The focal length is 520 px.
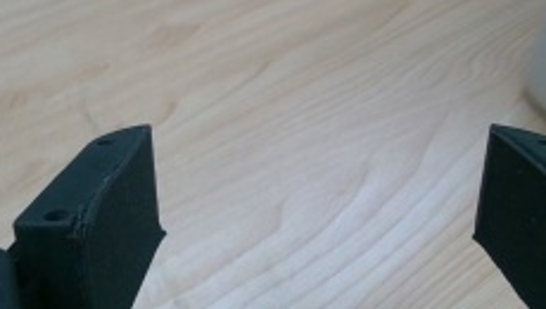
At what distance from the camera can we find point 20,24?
37.0 cm

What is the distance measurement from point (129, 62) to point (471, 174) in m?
0.218

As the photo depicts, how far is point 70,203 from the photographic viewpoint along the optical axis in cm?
7.5

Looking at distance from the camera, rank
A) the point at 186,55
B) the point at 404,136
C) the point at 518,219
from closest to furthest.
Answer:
the point at 518,219, the point at 404,136, the point at 186,55

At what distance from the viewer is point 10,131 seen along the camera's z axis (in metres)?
0.297

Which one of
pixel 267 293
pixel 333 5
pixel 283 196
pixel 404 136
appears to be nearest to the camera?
pixel 267 293

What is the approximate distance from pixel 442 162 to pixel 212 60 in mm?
156

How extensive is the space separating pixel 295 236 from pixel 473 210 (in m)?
0.086

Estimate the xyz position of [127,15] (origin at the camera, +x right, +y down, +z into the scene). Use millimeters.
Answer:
(-105, -100, 370)

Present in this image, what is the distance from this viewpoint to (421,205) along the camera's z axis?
24.8 centimetres

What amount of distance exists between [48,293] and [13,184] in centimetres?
22.4

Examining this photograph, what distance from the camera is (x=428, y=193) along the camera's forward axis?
252mm

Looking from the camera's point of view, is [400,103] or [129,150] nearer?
[129,150]

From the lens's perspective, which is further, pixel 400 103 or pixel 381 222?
pixel 400 103

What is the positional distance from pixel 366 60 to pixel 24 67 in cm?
22.1

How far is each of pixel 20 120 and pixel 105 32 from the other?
9.1cm

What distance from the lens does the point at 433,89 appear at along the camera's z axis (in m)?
0.301

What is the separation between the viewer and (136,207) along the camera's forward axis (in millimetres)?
91

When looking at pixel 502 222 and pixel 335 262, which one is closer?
pixel 502 222

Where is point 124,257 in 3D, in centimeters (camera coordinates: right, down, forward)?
(-2.4, 1.7, 8.5)

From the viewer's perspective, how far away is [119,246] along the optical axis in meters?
0.084

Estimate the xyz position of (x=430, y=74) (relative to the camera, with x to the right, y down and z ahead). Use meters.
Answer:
(0.095, -0.048, 0.310)

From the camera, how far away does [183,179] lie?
26.7cm
